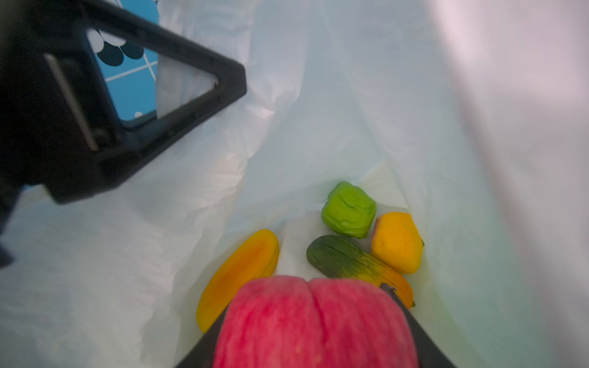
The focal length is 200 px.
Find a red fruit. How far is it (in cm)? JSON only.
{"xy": [316, 334], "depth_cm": 5.9}
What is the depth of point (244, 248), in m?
0.27
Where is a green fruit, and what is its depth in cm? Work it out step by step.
Pixel: (348, 210)
Opposite edges: (338, 234), (360, 188)
Apparent span = sqrt((360 - 338)^2 + (234 - 188)^2) = 51 px
Physical span: about 6.5 cm
Distance = focal length * physical span / apparent span = 200 * 6.5 / 51 = 25.5 cm
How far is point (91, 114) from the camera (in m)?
0.07
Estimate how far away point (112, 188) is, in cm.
8.4
